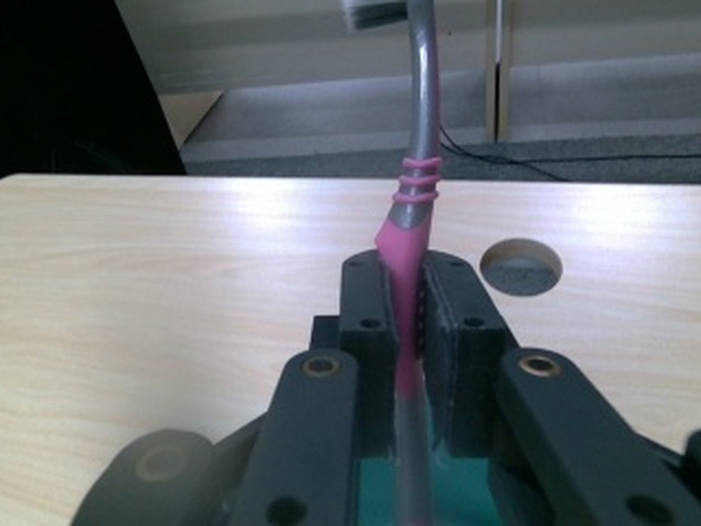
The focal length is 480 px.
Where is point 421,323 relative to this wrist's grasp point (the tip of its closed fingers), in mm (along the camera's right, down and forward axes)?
(4, 6, -14)

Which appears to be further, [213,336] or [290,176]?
[290,176]

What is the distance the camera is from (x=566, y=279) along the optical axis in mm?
288

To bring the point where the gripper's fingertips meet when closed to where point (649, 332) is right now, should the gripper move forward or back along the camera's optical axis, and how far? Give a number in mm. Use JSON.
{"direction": "forward", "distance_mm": 141}

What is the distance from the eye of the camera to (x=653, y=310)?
0.26 m

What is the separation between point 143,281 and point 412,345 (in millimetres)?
312

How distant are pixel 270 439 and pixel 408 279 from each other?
0.05m

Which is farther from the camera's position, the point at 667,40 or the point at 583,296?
the point at 667,40

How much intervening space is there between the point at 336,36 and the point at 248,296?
1.22 metres

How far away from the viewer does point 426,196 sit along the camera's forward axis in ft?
0.31

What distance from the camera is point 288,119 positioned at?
1818 mm

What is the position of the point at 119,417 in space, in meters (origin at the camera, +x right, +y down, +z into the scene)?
(-0.137, 0.091, 0.283)

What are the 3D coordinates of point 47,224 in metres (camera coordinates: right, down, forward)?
(-0.280, -0.036, 0.443)

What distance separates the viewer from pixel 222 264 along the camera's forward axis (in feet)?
1.18

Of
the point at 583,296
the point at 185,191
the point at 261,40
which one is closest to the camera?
the point at 583,296

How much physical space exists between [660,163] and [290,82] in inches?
43.40

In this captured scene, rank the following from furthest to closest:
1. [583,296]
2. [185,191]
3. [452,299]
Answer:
[185,191]
[583,296]
[452,299]

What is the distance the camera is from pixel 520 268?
1.047 ft

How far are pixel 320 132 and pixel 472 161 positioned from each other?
558mm

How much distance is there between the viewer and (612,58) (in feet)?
4.09

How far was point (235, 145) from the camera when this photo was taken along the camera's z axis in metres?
1.77

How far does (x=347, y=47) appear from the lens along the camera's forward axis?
1.37 m

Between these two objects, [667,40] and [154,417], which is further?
[667,40]

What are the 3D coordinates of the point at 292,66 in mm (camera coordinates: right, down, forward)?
(-175, -595, 1445)

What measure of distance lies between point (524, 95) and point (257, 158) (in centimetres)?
96.1

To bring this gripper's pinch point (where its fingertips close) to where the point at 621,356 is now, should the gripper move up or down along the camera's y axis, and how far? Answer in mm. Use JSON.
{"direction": "down", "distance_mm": 43}

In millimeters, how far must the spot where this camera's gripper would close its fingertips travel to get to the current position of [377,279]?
21
